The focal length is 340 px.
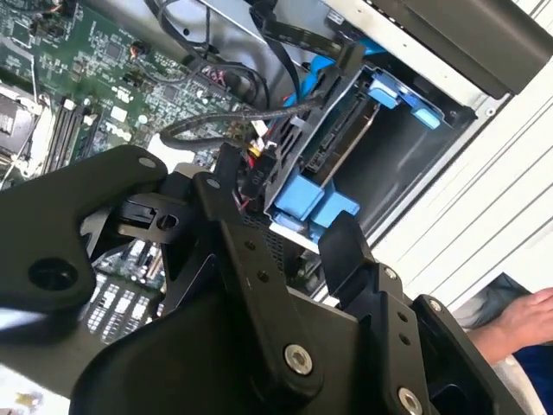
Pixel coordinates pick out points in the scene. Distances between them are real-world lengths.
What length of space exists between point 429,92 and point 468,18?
1.59 inches

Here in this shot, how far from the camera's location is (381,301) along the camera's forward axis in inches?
4.03

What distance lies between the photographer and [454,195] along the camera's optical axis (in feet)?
1.301

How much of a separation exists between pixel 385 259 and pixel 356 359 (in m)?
0.384

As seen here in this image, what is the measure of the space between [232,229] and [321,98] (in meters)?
0.157

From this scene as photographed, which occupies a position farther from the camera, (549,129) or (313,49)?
(549,129)

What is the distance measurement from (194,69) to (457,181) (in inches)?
12.08

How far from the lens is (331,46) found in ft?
0.501

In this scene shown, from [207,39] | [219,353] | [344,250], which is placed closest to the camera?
[219,353]

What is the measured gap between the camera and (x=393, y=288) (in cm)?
11.6

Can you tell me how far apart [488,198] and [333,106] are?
28.8 centimetres

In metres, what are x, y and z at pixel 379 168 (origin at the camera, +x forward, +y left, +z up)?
(0.264, -0.081, 0.029)

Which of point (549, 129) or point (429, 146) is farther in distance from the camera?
point (549, 129)

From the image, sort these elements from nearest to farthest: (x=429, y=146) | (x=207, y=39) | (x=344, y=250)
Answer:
(x=344, y=250), (x=429, y=146), (x=207, y=39)

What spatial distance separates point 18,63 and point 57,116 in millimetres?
55

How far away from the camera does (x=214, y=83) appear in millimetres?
319

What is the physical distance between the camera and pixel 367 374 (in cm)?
8.1

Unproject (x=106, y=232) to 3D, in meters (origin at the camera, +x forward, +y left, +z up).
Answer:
(0.102, 0.051, -0.008)

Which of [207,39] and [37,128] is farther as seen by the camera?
[37,128]

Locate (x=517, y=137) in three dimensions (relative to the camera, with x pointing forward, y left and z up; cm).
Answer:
(35.9, -25.7, 7.2)

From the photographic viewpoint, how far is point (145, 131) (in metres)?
0.345

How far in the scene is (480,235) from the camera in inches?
16.66

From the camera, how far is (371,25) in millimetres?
164
